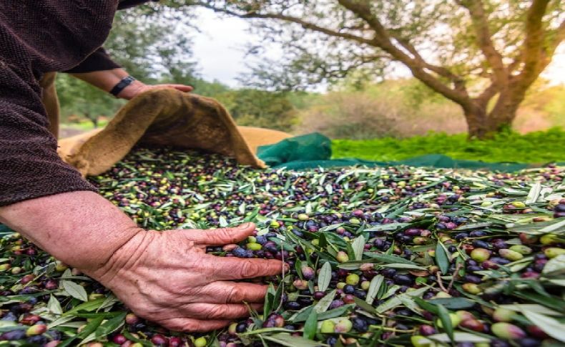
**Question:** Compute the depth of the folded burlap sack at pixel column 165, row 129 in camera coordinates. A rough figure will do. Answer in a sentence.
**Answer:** The distance from the camera to the folded burlap sack at pixel column 165, row 129 comes out to 1.4 m.

